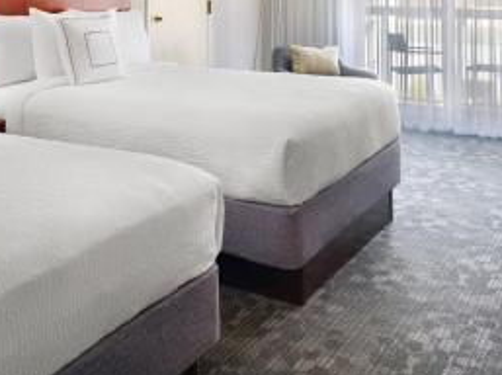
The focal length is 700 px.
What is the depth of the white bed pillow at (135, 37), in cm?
474.6
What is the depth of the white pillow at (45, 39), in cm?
400.8
